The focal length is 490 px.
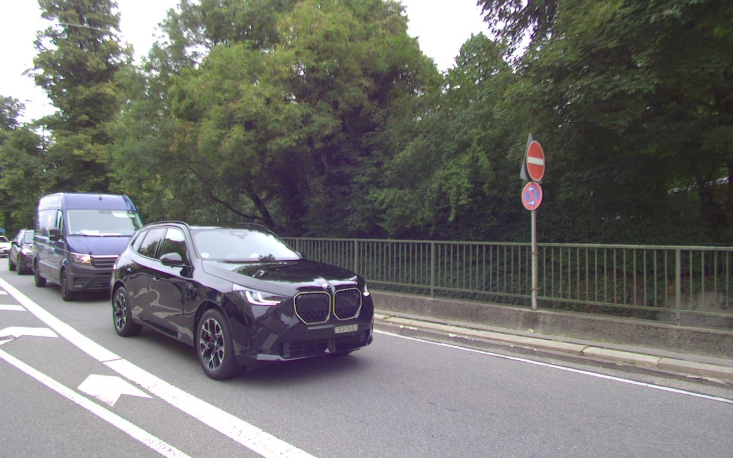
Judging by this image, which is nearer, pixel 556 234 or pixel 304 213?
pixel 556 234

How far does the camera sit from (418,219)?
1739 cm

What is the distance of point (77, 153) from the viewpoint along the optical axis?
107 feet

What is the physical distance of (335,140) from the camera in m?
16.9

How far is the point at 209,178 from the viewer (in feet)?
74.4

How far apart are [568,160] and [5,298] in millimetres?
13466

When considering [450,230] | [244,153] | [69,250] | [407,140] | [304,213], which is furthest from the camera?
[304,213]

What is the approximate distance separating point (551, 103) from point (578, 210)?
5375 millimetres

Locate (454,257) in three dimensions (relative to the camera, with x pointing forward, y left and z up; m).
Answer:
(16.30, -2.85, -0.90)

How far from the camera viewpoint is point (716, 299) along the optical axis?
1160cm

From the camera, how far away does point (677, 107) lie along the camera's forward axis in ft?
44.6

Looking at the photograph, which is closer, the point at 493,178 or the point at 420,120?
the point at 493,178

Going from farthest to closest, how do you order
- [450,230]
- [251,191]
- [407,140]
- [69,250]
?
[251,191]
[407,140]
[450,230]
[69,250]

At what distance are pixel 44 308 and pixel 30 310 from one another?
0.96 ft

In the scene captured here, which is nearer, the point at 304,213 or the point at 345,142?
the point at 345,142

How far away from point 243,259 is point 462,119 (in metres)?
9.02

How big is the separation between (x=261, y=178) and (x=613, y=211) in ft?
57.6

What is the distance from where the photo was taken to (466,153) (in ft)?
47.0

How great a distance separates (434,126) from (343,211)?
6803 millimetres

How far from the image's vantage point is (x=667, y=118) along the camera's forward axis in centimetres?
1208

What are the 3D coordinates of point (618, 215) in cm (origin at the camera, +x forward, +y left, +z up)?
(1320, -644, 34)

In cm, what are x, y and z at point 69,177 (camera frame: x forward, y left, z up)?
(3370, 2126, 362)

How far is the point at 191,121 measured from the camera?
1917 cm
